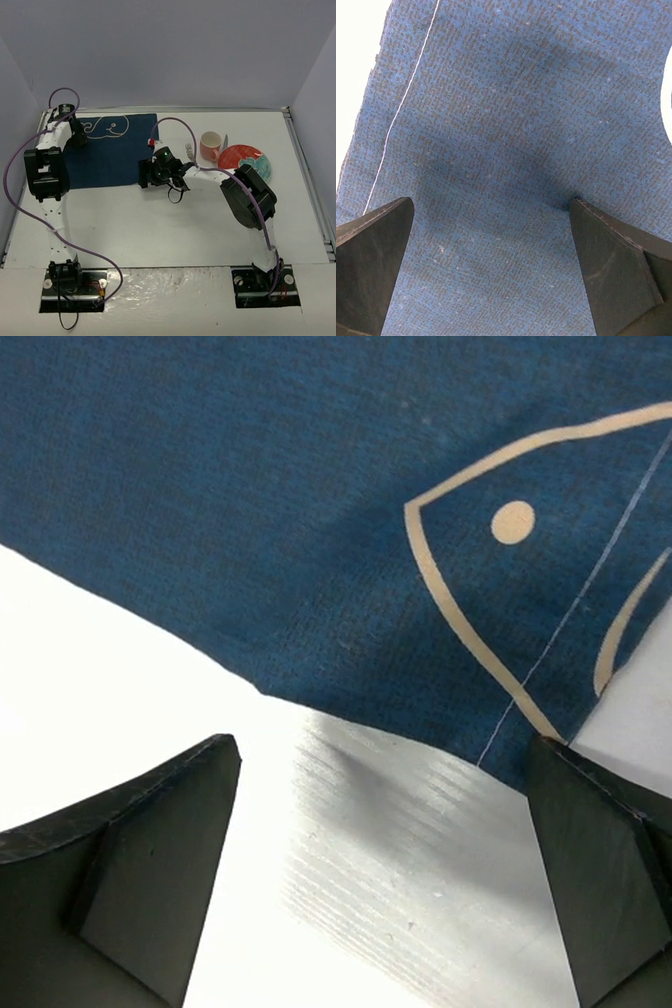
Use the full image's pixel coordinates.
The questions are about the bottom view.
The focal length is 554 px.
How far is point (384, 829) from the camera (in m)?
0.170
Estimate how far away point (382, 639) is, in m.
0.163
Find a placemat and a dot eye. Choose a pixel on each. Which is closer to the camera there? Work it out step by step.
Placemat: pixel (217, 477), depth: about 17.8 cm
Dot eye: pixel (512, 517), depth: about 14.7 cm
Comparison: 14.7 < 17.8
Closer: dot eye
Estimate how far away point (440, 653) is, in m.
0.158
